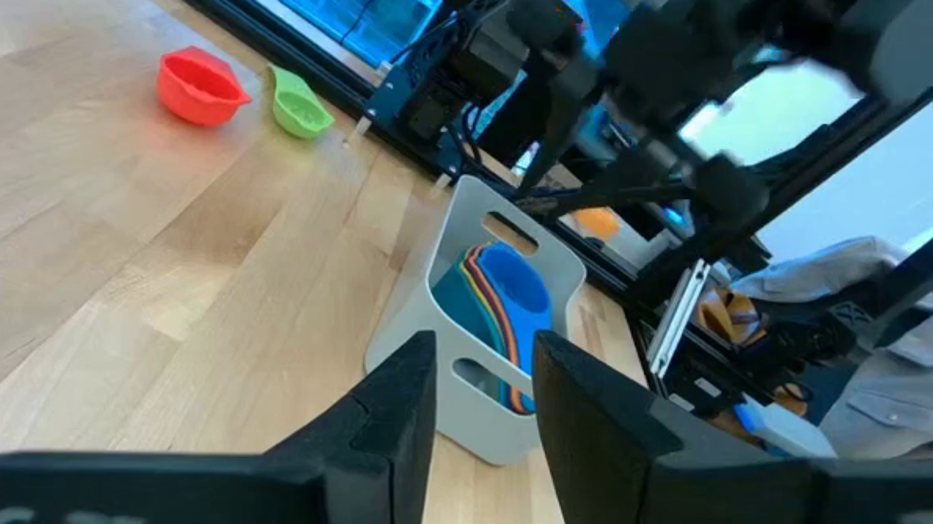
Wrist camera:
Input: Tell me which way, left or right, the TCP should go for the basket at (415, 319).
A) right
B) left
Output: B
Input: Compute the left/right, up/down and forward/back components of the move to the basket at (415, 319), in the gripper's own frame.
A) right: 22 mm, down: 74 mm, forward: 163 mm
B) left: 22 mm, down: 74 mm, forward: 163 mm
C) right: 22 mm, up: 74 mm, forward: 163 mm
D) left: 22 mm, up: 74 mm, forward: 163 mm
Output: B
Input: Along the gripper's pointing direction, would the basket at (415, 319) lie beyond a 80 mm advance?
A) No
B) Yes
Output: B
